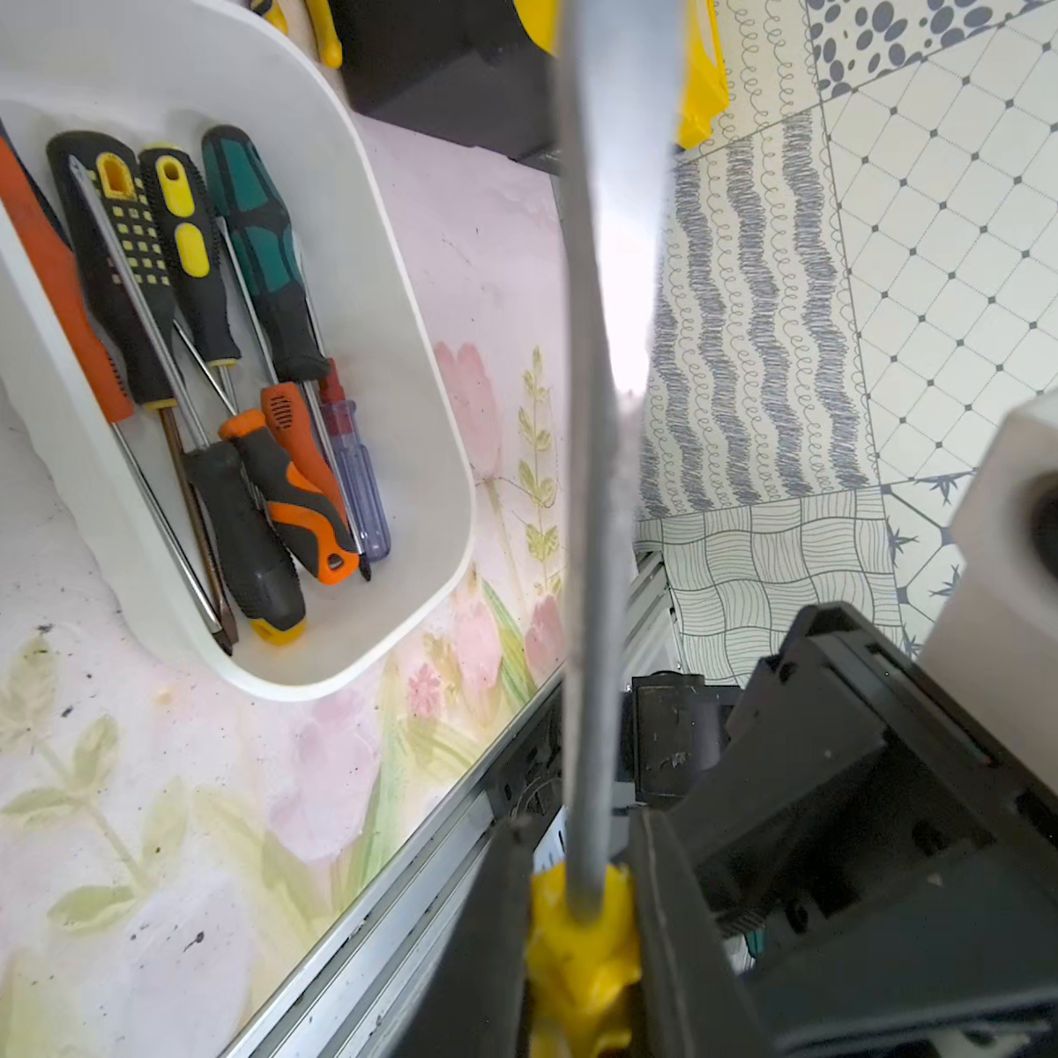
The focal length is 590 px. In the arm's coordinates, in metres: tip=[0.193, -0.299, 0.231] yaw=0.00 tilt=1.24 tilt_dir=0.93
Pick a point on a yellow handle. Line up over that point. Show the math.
Yellow handle: at (579, 944)
Where the gripper would land: (8, 815)
Error right in the image ≈ -0.024 m (measured in the arm's xy plane; from this camera angle, the point appears right of the landing spot)
Error up in the image ≈ -0.006 m
Image right, in the arm's axes = (cos(yaw), sin(yaw)) = (cos(0.00), sin(0.00)) = (1.000, 0.000)
Image up, in the arm's axes = (-sin(yaw), cos(yaw)) = (0.000, 1.000)
Move = error right · image right + error up · image up = -0.024 · (1.000, 0.000) + (-0.006) · (0.000, 1.000) = (-0.024, -0.006) m
New position = tip + move = (0.193, -0.299) + (-0.024, -0.006) = (0.169, -0.305) m
Length of the move = √((-0.024)² + (-0.006)²) = 0.025 m
Lined up before the move (within 0.02 m)? 0.025 ≥ 0.02, so no
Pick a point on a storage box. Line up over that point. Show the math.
Storage box: at (401, 302)
Where the gripper would land: (8, 815)
Error right in the image ≈ 0.071 m
Error up in the image ≈ 0.219 m
Image right, in the arm's axes = (cos(yaw), sin(yaw)) = (cos(0.00), sin(0.00)) = (1.000, 0.000)
Image up, in the arm's axes = (-sin(yaw), cos(yaw)) = (0.000, 1.000)
Move = error right · image right + error up · image up = 0.071 · (1.000, 0.000) + 0.219 · (0.000, 1.000) = (0.071, 0.219) m
New position = tip + move = (0.193, -0.299) + (0.071, 0.219) = (0.264, -0.080) m
Length of the move = √(0.071² + 0.219²) = 0.230 m
Lined up before the move (within 0.02 m)? 0.230 ≥ 0.02, so no
